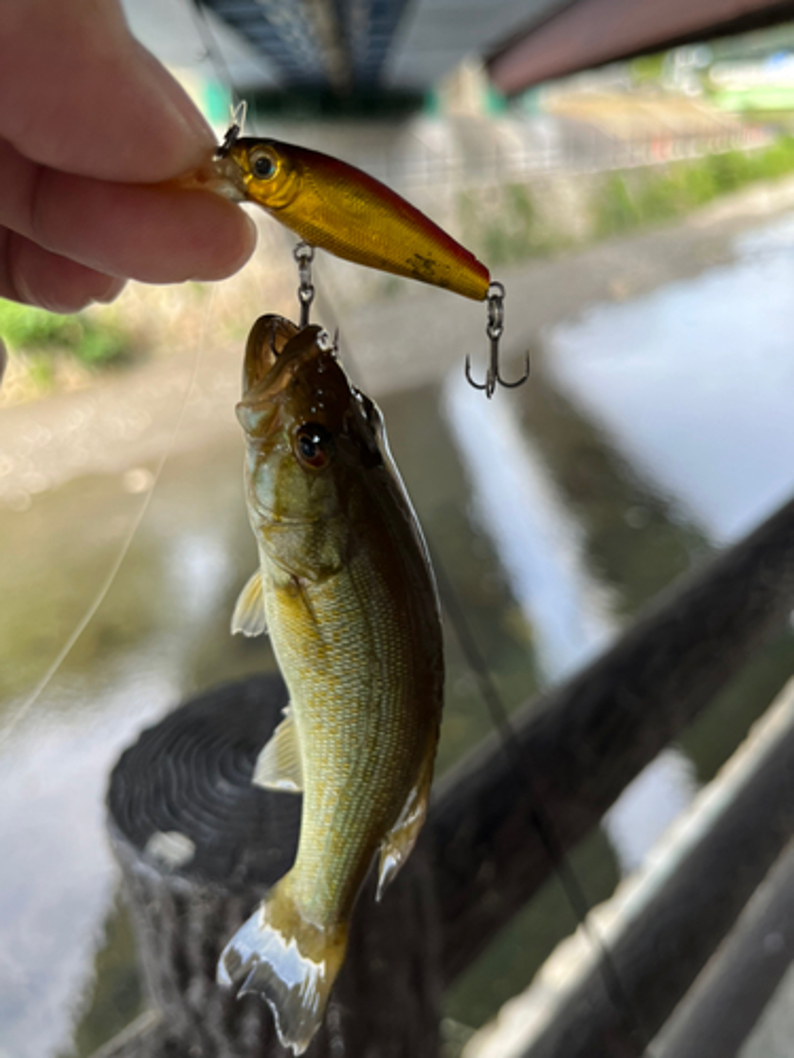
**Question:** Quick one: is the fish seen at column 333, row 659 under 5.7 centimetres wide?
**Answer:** yes

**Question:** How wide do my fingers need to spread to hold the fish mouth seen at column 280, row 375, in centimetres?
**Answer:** around 1.2 centimetres

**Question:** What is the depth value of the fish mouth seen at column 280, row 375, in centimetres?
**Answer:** around 16.5 centimetres

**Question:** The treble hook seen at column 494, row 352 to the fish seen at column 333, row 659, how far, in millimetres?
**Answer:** around 53 millimetres

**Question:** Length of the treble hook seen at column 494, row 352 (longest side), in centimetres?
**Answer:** around 1.7 centimetres

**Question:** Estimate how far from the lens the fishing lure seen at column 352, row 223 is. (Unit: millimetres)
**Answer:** around 151 millimetres

